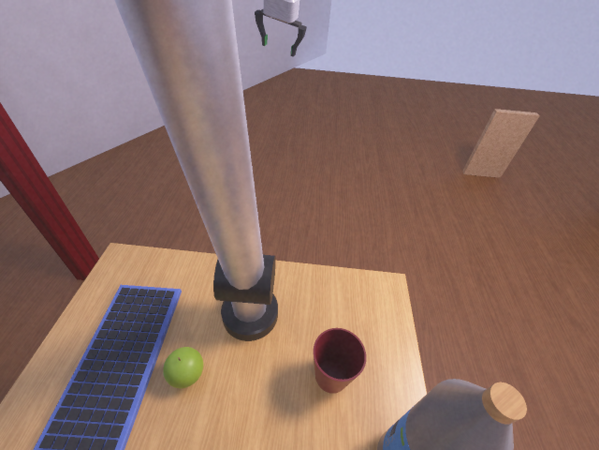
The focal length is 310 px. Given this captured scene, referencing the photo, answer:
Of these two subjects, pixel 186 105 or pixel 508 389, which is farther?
pixel 508 389

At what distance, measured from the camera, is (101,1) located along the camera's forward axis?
6.932ft

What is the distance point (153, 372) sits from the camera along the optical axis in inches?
22.36

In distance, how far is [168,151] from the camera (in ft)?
8.679

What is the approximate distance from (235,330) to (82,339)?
0.295 m

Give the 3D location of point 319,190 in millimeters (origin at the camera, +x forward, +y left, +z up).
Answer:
(2395, -154, 261)

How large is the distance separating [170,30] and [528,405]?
6.215 ft

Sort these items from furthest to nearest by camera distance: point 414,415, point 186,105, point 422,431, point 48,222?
point 48,222, point 414,415, point 422,431, point 186,105

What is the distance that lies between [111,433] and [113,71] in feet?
8.676

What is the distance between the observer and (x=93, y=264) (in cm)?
175.0

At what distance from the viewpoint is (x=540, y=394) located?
57.00 inches

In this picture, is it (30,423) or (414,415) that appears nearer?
(414,415)

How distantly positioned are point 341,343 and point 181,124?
0.466 m

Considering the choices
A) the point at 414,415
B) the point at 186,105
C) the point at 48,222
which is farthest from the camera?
the point at 48,222

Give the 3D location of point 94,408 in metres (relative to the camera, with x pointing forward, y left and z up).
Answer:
(0.511, 0.335, -0.299)

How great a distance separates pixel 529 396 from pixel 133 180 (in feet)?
8.917

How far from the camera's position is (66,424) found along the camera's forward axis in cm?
49.2

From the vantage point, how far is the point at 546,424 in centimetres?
136.2

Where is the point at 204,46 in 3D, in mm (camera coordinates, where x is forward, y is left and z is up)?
(188, 57, 107)

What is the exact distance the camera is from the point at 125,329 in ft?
1.980

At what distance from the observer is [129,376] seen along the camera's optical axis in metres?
0.545

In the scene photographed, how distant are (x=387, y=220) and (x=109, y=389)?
1944mm
